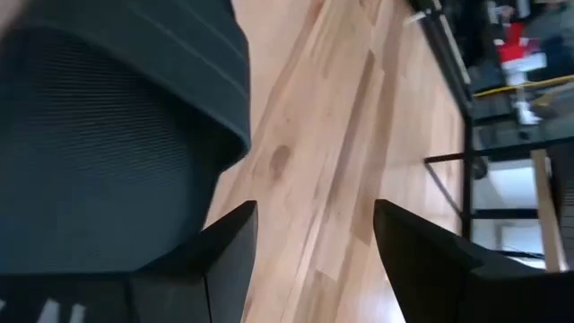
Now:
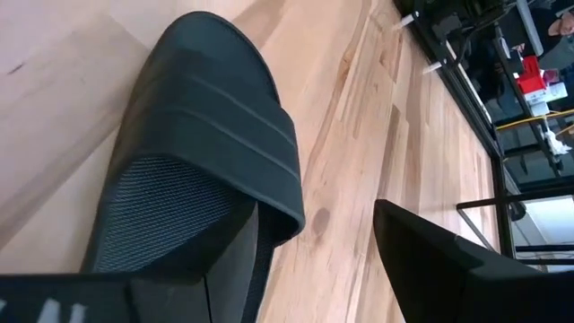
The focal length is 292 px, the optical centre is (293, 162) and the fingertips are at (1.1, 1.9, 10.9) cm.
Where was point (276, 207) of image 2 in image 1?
[221, 122]
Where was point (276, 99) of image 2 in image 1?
[231, 12]
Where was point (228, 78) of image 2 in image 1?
out of view
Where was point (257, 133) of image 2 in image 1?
[197, 36]
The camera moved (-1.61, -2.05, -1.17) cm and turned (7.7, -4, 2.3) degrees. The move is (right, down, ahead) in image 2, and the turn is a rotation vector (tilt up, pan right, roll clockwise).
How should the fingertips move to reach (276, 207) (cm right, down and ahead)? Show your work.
Match in image 1: (221, 122)
Lens distortion: small
Without the rotation = (221, 122) rotated by (-7.7, 4, -2.3) degrees = (242, 164)
Shift in y = 164 - 207 = -43 px
Pixels from centre = 164 - 162 = 2 px
Depth = (focal length × move down - pixels from centre × move ahead) / shift = (292 × (-2.05) - 2 × (-1.17)) / (-43) = (-598.6 - (-2.34)) / (-43) = -596.26 / (-43) = 13.9 cm
Right of the camera = (x - centre x) × depth / focal length = (276 - 293) × 13.9 / 292 = -0.8 cm
Down from the camera = (y - centre y) × depth / focal length = (207 - 162) × 13.9 / 292 = 2.1 cm
From the fingertips = (right, down, depth) - fingertips = (-0.8, 2.1, 13.9) - (1.1, 1.9, 10.9) = (-1.9, 0.2, 3.0) cm
Is that point where the fingertips would close? no
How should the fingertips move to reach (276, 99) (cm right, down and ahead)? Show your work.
Match in image 1: (231, 12)
Lens distortion: small
Without the rotation = (231, 12) rotated by (-7.7, 4, -2.3) degrees = (250, 62)
Shift in y = 62 - 99 = -37 px
Pixels from centre = 62 - 162 = -100 px
Depth = (focal length × move down - pixels from centre × move ahead) / shift = (292 × (-2.05) - (-100) × (-1.17)) / (-37) = (-598.6 - 117) / (-37) = -715.6 / (-37) = 19.3 cm
Right of the camera = (x - centre x) × depth / focal length = (276 - 293) × 19.3 / 292 = -1.1 cm
Down from the camera = (y - centre y) × depth / focal length = (99 - 162) × 19.3 / 292 = -4.2 cm
From the fingertips = (right, down, depth) - fingertips = (-1.1, -4.2, 19.3) - (1.1, 1.9, 10.9) = (-2.2, -6.1, 8.4) cm
Is that point where the fingertips would close? no
